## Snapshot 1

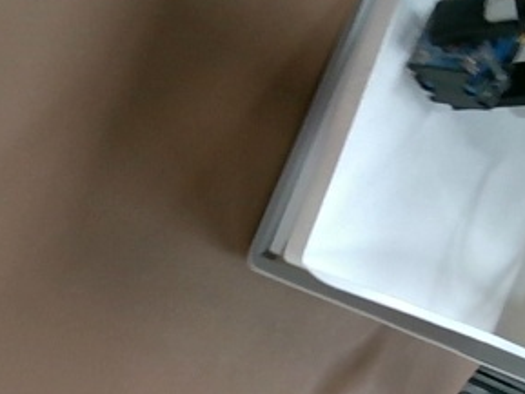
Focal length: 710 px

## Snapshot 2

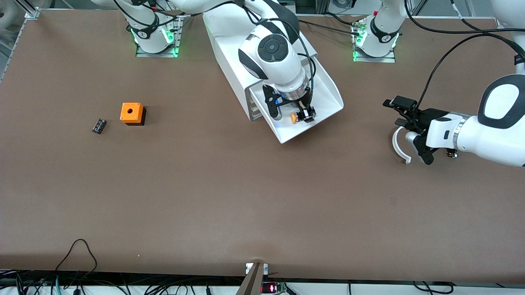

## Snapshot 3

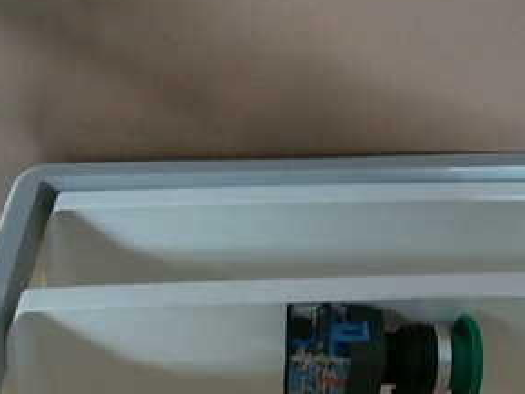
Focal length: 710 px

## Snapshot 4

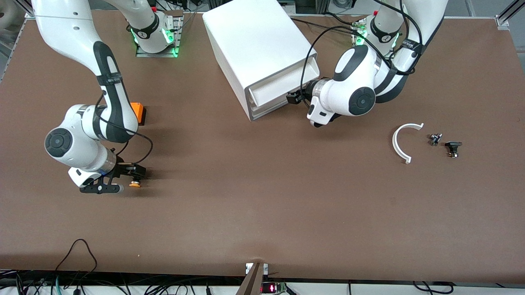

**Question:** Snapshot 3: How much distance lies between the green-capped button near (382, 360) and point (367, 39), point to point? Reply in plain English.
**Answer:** Best guess: 13.5 cm.

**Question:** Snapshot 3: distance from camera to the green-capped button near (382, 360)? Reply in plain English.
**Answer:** Approximately 26.8 cm.

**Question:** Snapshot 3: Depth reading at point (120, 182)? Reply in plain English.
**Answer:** 33.5 cm.

